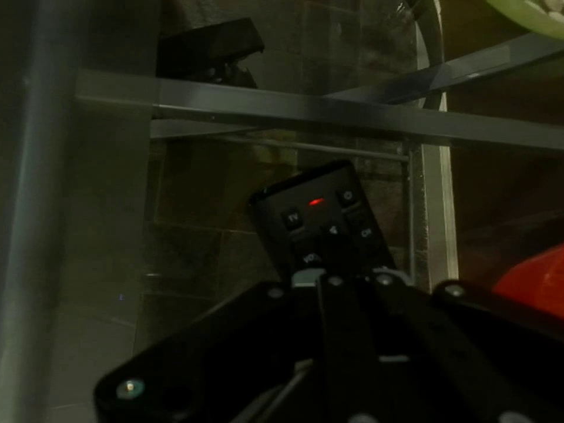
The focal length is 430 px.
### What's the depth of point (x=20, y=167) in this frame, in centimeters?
19.0 cm

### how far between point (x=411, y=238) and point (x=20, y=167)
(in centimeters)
95.8 cm

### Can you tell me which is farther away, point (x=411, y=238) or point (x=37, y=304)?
Point (x=411, y=238)

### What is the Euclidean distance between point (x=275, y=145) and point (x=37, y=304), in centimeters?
86.6 cm

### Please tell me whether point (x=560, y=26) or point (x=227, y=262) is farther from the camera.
Point (x=227, y=262)

